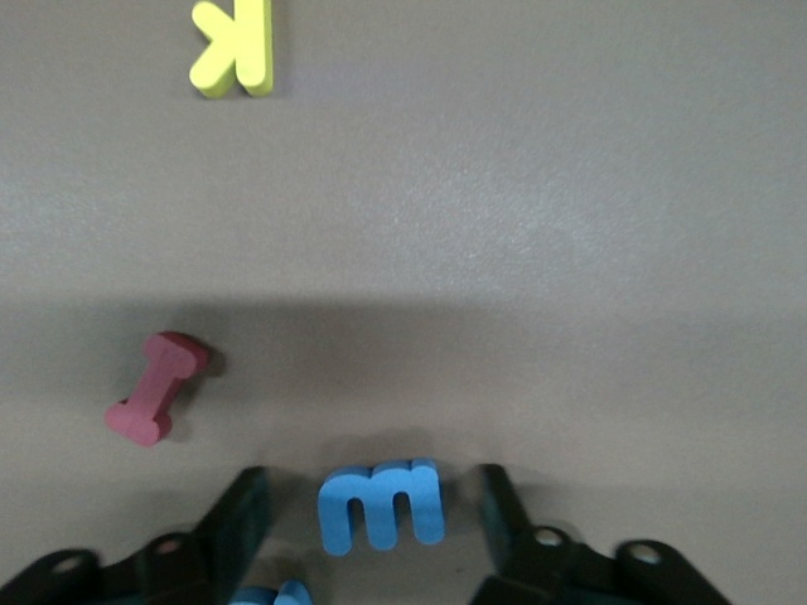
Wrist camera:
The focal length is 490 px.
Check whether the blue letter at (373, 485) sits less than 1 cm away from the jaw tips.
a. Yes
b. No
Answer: b
